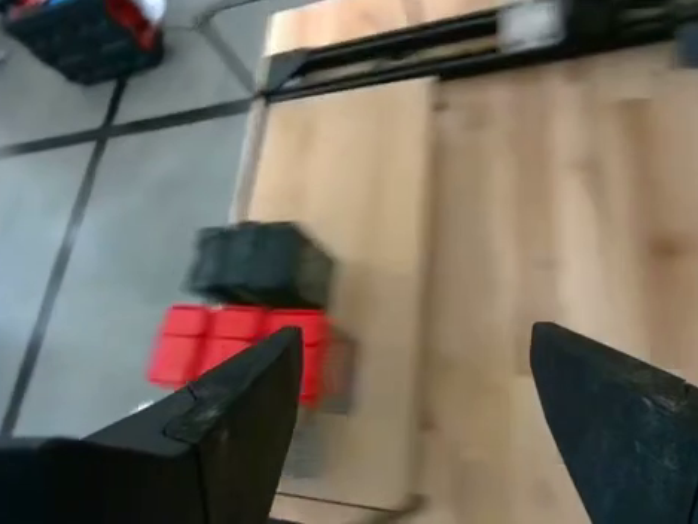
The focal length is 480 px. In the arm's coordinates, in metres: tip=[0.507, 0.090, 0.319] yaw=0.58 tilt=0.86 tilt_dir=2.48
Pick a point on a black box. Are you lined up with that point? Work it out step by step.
Black box: pixel (262, 264)
Where the gripper would land, going straight down: (529, 449)
Offset right in the image: about -0.169 m
Offset up in the image: about 0.130 m
Image right, in the arm's axes = (cos(yaw), sin(yaw)) = (cos(0.58), sin(0.58)) = (0.836, 0.548)
Image up, in the arm's axes = (-sin(yaw), cos(yaw)) = (-0.548, 0.836)
Move = offset right * image right + offset up * image up = -0.169 * (0.836, 0.548) + 0.130 * (-0.548, 0.836) = (-0.213, 0.016) m
New position = tip + move = (0.507, 0.090) + (-0.213, 0.016) = (0.294, 0.106) m
Length of the move = sqrt((-0.213)^2 + 0.016^2) = 0.214 m
Lined up (within 0.02 m)? 0.214 >= 0.02, so no
